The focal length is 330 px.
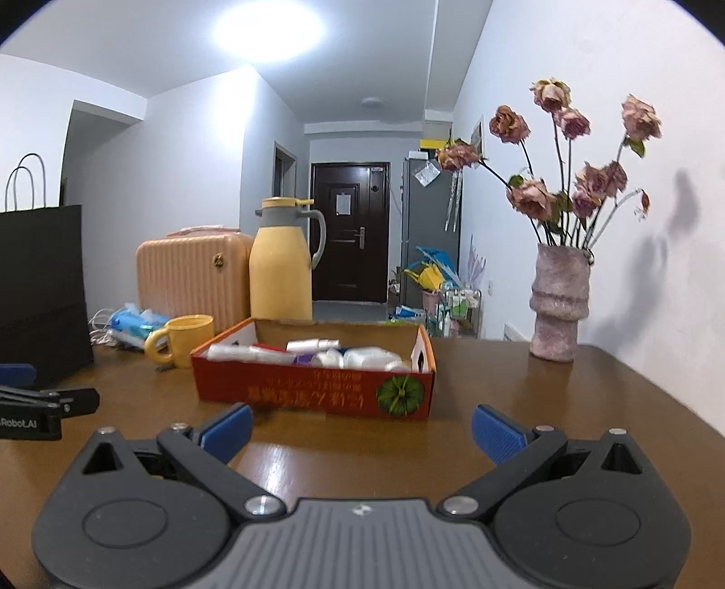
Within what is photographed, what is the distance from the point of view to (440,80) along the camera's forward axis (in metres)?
2.502

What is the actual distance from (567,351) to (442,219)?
2.635 m

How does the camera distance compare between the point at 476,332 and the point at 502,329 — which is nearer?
the point at 502,329

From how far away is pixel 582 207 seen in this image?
47.6 centimetres

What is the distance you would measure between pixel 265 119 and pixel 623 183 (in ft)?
11.456

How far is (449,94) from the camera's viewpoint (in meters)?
2.769

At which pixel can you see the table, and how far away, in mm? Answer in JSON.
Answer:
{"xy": [544, 408], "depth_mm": 432}

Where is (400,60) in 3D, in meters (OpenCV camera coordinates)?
(0.350, -2.503, 2.427)

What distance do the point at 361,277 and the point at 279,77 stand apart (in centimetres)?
296.2

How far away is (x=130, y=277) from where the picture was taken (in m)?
2.981

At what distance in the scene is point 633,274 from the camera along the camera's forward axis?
1.894 ft

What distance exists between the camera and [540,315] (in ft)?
2.109

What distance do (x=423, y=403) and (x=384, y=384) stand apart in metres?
0.055

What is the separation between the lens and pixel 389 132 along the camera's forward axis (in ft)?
13.855

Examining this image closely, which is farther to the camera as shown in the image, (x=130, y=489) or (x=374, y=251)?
(x=374, y=251)

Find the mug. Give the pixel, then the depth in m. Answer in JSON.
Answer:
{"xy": [184, 340], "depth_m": 0.537}

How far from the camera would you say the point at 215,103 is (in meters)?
2.470

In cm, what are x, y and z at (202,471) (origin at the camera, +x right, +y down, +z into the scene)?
(-3.6, 3.2, 6.4)

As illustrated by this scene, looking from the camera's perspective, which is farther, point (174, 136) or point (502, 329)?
point (174, 136)
